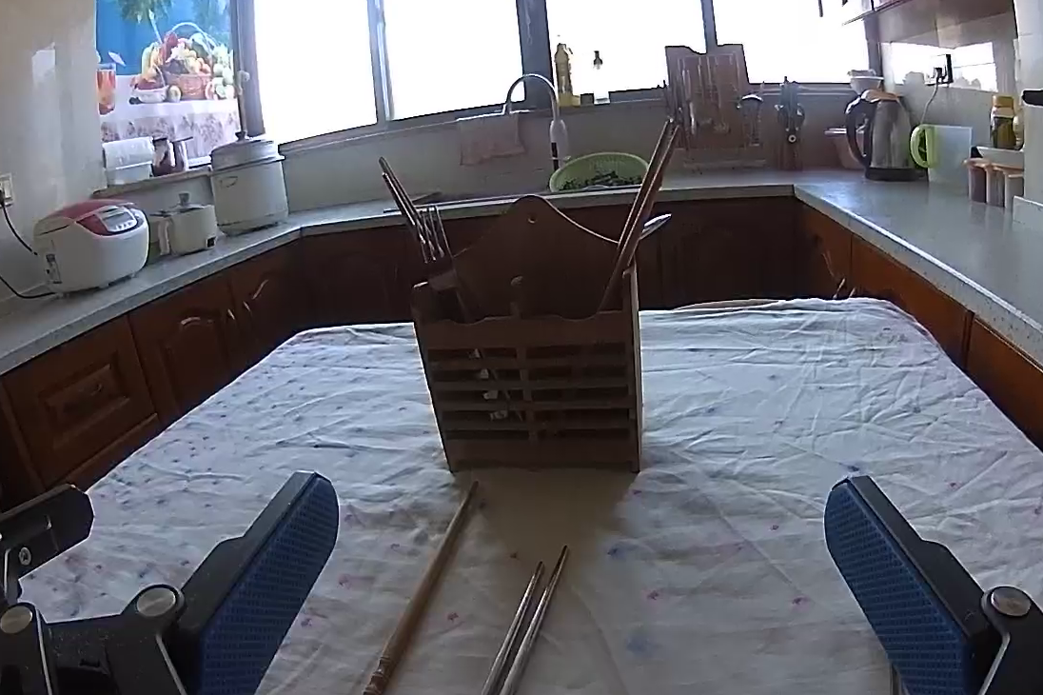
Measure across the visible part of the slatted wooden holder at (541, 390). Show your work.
True size ≈ 14.5 cm
Edge pixels: (428, 384), (639, 369)
Size in pixels = √((639 − 428)² + (384 − 369)²) = 212 px
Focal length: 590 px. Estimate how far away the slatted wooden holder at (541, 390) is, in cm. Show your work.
Depth = focal length × true size / size in pixels = 590 × 14.5 / 212 = 40.4 cm
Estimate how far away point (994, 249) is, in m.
0.65
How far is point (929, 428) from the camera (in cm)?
38.0
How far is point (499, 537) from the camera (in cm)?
33.5
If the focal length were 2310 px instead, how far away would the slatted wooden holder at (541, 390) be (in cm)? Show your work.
Depth = focal length × true size / size in pixels = 2310 × 14.5 / 212 = 158.0 cm
